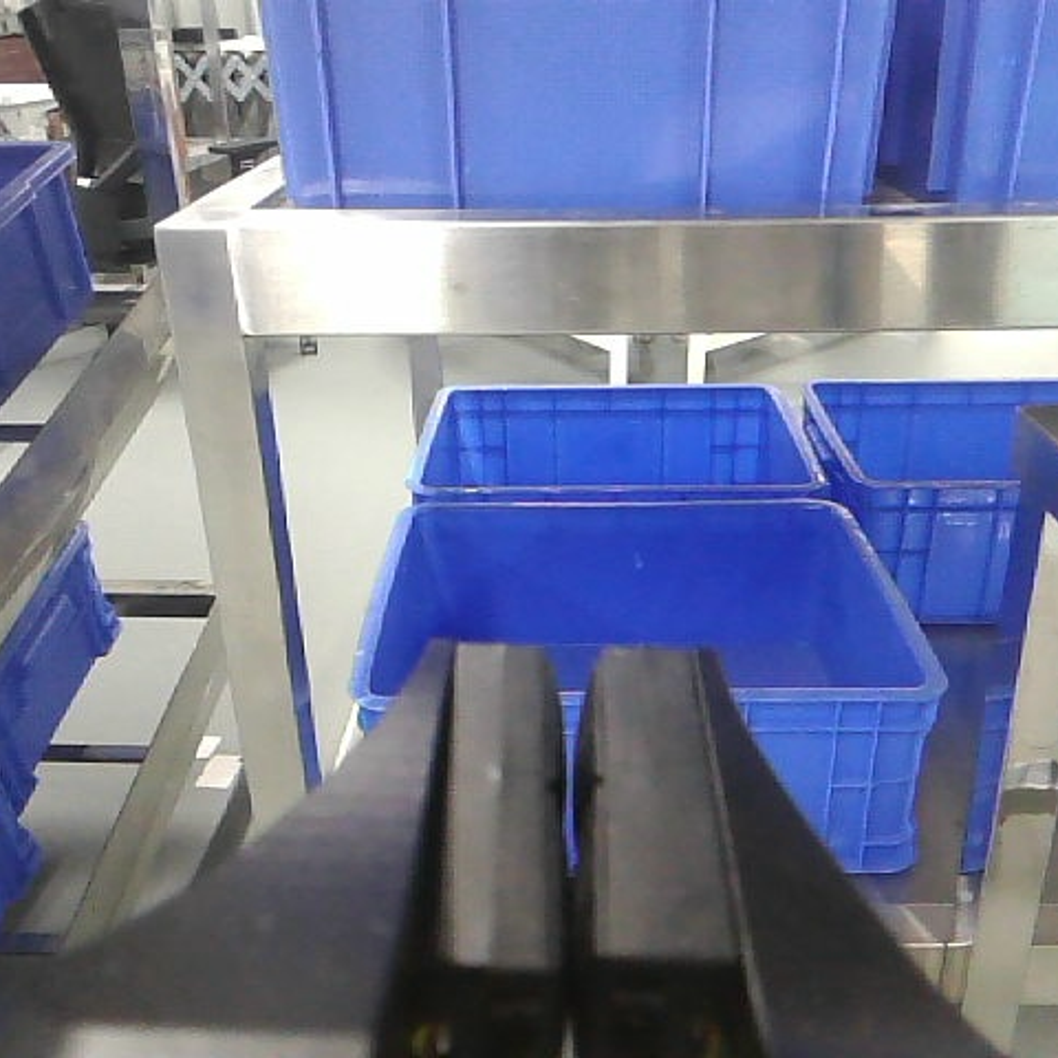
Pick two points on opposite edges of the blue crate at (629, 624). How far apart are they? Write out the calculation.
Physical size ~ 44.6 cm
Edges: (389, 554), (933, 714)
Size in pixels = sqrt((933 - 389)**2 + (714 - 554)**2) = 567 px
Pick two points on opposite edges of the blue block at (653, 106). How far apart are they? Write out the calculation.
Physical size ~ 31.4 cm
Edges: (278, 106), (878, 106)
Size in pixels = 878 - 278 = 600 px
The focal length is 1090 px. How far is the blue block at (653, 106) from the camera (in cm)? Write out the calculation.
Distance from the camera = focal length * physical size / size in pixels = 1090 * 31.4 / 600 = 57.0 cm
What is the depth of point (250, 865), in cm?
7.6
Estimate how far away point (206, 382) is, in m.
0.580
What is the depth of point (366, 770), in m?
0.091
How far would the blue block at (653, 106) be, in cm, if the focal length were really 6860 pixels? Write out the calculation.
Distance from the camera = focal length * physical size / size in pixels = 6860 * 31.4 / 600 = 359.0 cm
